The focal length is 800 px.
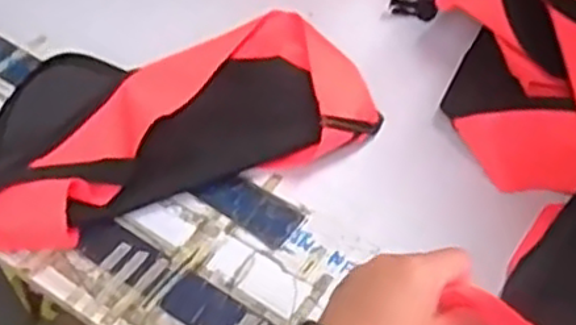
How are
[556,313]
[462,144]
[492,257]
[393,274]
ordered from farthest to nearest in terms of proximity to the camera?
[462,144] → [492,257] → [556,313] → [393,274]

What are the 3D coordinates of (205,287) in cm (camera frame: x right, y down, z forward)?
(-6.4, 9.9, 64.4)

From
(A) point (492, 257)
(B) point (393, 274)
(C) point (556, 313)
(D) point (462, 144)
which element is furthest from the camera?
(D) point (462, 144)

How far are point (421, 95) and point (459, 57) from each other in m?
0.070

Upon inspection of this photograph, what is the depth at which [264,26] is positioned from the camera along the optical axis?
0.766 metres

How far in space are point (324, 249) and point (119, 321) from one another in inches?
6.69

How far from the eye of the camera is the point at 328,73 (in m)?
0.715

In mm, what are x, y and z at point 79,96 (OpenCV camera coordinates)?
(-183, -58, 735)

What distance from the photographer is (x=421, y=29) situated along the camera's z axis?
0.832 m

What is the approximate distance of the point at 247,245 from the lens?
0.668 meters

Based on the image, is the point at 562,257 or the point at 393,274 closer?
the point at 393,274

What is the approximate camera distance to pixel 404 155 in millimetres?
720

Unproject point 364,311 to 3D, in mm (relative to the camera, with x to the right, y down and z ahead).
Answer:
(43, 84, 451)

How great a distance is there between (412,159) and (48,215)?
1.014ft

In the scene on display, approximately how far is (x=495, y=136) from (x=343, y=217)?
150 mm

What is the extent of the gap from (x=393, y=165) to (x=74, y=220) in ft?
0.901

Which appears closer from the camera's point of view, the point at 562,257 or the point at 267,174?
the point at 562,257

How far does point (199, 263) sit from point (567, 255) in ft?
0.955

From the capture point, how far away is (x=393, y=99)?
75.9 cm

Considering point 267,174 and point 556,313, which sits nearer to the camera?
point 556,313

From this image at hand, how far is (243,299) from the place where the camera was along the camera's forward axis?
2.081 feet

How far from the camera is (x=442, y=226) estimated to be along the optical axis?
0.673 meters

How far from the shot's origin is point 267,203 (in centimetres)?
69.6
